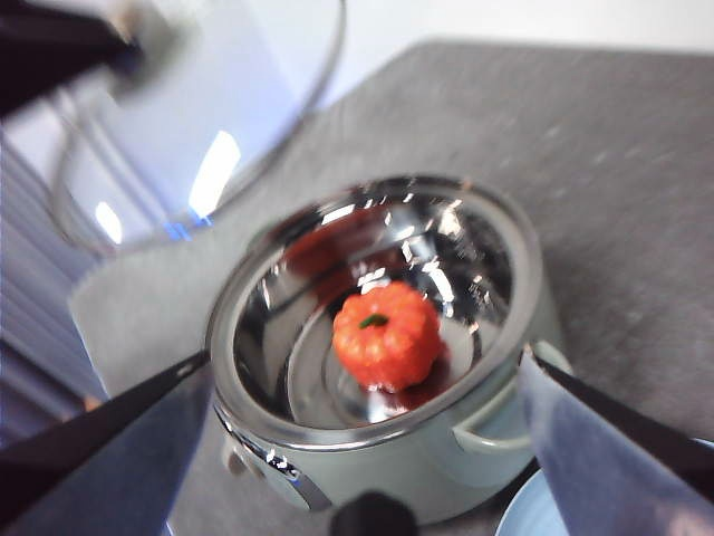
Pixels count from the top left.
| the steamer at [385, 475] camera distance | 27.7 centimeters |
| gripper-frame vertical shift to the steamer | 13.5 centimeters down |
| left or right from the jaws to the plate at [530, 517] | right |
| required lateral move for the steamer | right |
